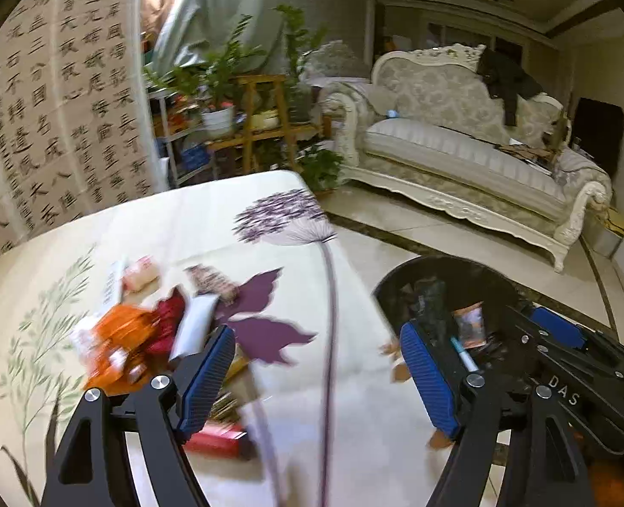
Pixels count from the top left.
Q: Measure the straight-line distance from the tablecloth at column 356, row 422 to the spot at column 427, row 319. In inches, please. A rough figure will do.
A: 10
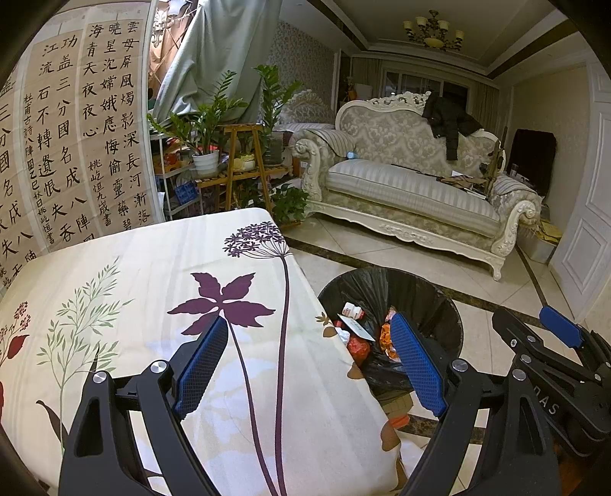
Q: Measure the straight-line distance from the flowered tablecloth at column 134, row 290 to the black bag at column 420, row 290. In inches, please. A rough figure will do.
A: 21
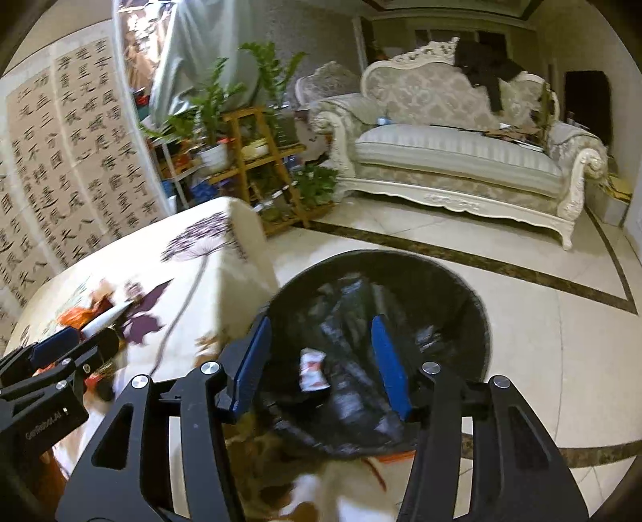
Q: Measure the straight-line distance from the bin at column 474, row 305 to the wrapper at column 313, row 370. In inches, please. A rough figure will do.
A: 8
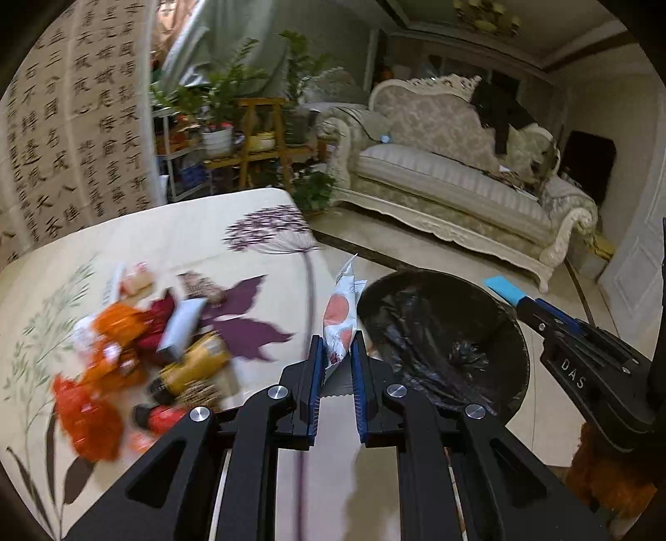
Q: Measure the straight-line distance from the black-lined trash bin at column 441, row 337 to the spot at column 348, row 311. In inches, please. A rough figure will do.
A: 14
